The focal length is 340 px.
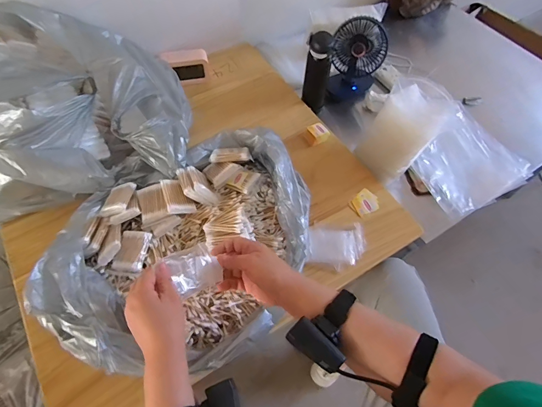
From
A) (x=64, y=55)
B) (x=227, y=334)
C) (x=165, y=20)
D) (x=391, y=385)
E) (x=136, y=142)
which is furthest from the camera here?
(x=165, y=20)

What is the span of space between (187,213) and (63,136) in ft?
0.909

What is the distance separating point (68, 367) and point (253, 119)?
706 mm

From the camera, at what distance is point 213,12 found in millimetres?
992

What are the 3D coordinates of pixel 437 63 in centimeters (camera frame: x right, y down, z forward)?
(62.3, -52.3, 130.5)

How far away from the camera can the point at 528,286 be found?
1291 millimetres

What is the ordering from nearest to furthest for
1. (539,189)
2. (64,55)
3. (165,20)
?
1. (64,55)
2. (165,20)
3. (539,189)

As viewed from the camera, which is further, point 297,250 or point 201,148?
point 201,148

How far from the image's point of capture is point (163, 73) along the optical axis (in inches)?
31.26

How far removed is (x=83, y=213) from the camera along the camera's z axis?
2.137 ft

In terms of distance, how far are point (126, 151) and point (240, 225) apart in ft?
1.279

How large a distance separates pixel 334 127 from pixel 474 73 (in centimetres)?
62.9

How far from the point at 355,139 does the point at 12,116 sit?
848 mm

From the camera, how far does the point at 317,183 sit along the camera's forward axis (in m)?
0.841

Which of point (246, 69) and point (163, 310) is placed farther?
point (246, 69)

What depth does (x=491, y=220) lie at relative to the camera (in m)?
1.358

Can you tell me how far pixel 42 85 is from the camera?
657 millimetres

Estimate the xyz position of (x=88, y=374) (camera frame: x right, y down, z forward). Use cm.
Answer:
(-32.9, 30.8, 60.5)

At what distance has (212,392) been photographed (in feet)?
1.276

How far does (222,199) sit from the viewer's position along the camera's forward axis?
2.219 feet

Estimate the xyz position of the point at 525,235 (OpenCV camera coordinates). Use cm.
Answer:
(99.0, 12.6, 135.0)

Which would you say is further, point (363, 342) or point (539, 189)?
point (539, 189)

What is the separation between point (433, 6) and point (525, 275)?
41.46 inches
